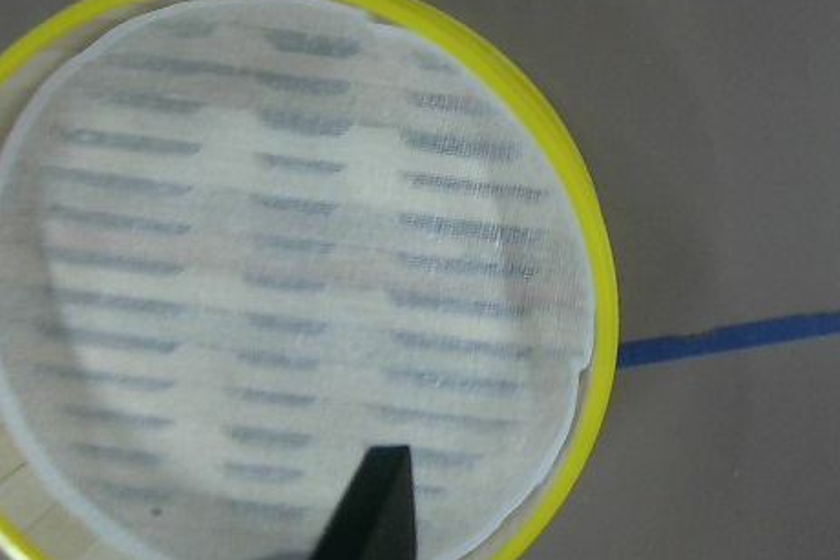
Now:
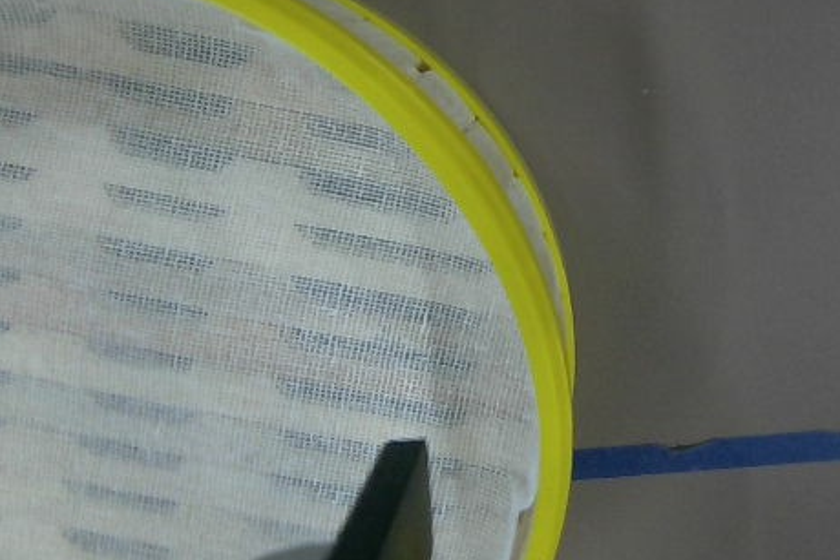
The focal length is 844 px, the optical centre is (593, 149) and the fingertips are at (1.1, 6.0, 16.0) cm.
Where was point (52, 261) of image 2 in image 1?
[215, 214]
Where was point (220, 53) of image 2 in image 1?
[339, 48]
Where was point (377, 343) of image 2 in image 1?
[462, 259]
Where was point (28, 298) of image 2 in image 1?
[197, 244]
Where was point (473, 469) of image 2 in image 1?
[540, 351]
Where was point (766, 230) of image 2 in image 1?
[745, 160]
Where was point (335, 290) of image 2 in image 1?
[430, 221]
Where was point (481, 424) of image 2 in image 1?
[544, 315]
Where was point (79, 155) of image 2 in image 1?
[235, 132]
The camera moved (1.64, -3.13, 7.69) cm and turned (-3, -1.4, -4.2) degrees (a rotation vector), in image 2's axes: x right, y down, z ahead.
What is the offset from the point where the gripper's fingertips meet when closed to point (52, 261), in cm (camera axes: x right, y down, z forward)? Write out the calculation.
Match in image 1: (215, 214)
Lens distortion: small
With the camera's turn undone = (215, 214) rotated by (3, 1.4, 4.2) degrees = (238, 143)
Disparity in x = 238 − 52 = 186 px
Pixels from centre = 238 − 593 = -355 px
Depth = (focal length × move right − pixels from centre × move ahead) ÷ disparity = (844 × 1.64 − (-355) × 7.69) ÷ 186 = (1384.16 − (-2729.95)) ÷ 186 = 4114.11 ÷ 186 = 22.1 cm
Right of the camera = (x − centre x) × depth ÷ focal length = (52 − 593) × 22.1 ÷ 844 = -14.2 cm
Down from the camera = (y − centre y) × depth ÷ focal length = (261 − 149) × 22.1 ÷ 844 = 2.9 cm
Offset = (right, down, depth) − fingertips = (-14.2, 2.9, 22.1) − (1.1, 6.0, 16.0) = (-15.3, -3.1, 6.1) cm
Would closing now pinch that exact spot? no
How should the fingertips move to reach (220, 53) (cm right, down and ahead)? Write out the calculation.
Match in image 1: (339, 48)
Lens distortion: small
With the camera's turn undone = (339, 48) rotated by (3, 1.4, 4.2) degrees = (369, -14)
Disparity in x = 369 − 220 = 149 px
Pixels from centre = 369 − 593 = -224 px
Depth = (focal length × move right − pixels from centre × move ahead) ÷ disparity = (844 × 1.64 − (-224) × 7.69) ÷ 149 = (1384.16 − (-1722.56)) ÷ 149 = 3106.72 ÷ 149 = 20.9 cm
Right of the camera = (x − centre x) × depth ÷ focal length = (220 − 593) × 20.9 ÷ 844 = -9.2 cm
Down from the camera = (y − centre y) × depth ÷ focal length = (53 − 149) × 20.9 ÷ 844 = -2.4 cm
Offset = (right, down, depth) − fingertips = (-9.2, -2.4, 20.9) − (1.1, 6.0, 16.0) = (-10.3, -8.4, 4.9) cm
Would closing now pinch that exact spot? no
